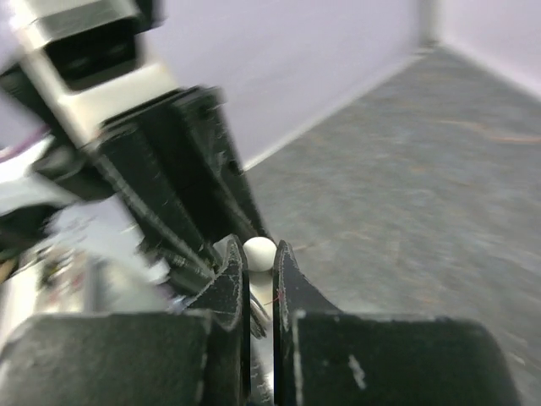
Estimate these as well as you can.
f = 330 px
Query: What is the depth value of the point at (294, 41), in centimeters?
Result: 73.8 centimeters
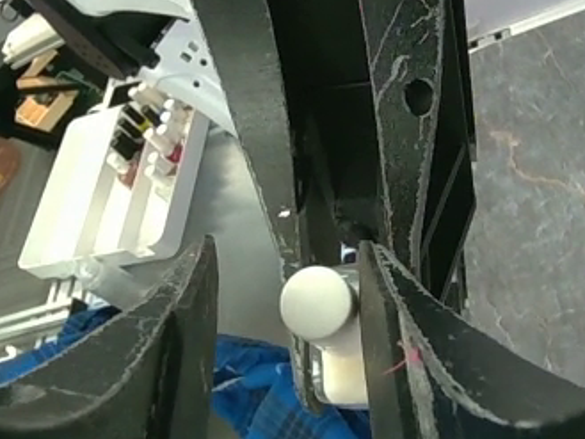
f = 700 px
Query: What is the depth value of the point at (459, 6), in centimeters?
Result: 19.2 centimeters
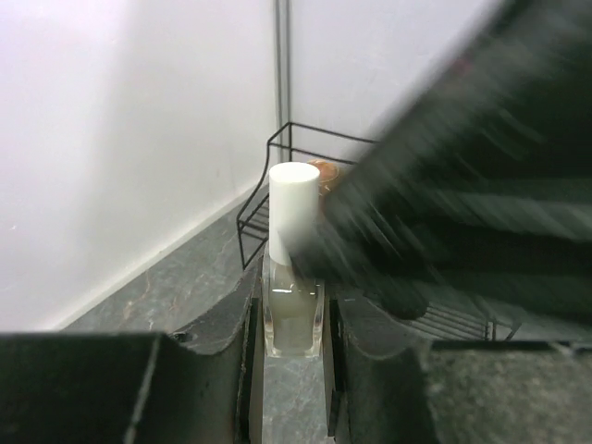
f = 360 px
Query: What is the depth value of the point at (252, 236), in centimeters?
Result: 77.9 centimeters
